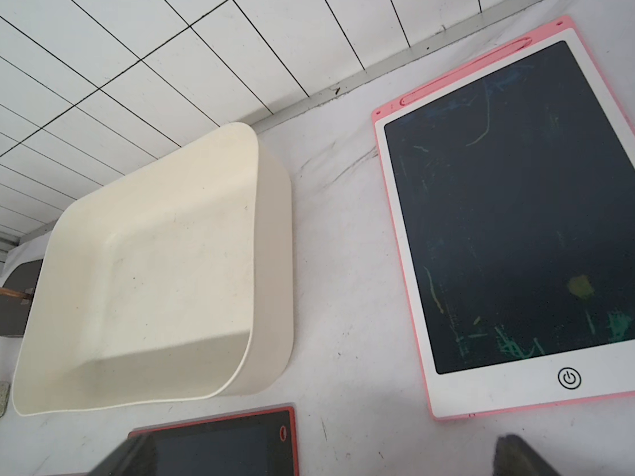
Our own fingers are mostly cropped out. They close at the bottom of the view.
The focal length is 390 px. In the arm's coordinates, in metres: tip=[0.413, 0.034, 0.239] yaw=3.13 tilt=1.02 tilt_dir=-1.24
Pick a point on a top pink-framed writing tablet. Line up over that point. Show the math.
Top pink-framed writing tablet: at (565, 295)
Where the gripper would land: (476, 451)
Offset right in the image ≈ 0.077 m
Offset up in the image ≈ 0.092 m
Image right, in the arm's axes = (cos(yaw), sin(yaw)) = (cos(3.13), sin(3.13)) = (-1.000, 0.012)
Image up, in the arm's axes = (-sin(yaw), cos(yaw)) = (-0.012, -1.000)
Move = offset right × image right + offset up × image up = 0.077 × (-1.000, 0.012) + 0.092 × (-0.012, -1.000) = (-0.078, -0.091) m
Goal = tip + move = (0.413, 0.034) + (-0.078, -0.091) = (0.335, -0.057) m
Length of the move = √((-0.078)² + (-0.091)²) = 0.120 m
Already lined up (within 0.02 m)? 0.120 ≥ 0.02, so no
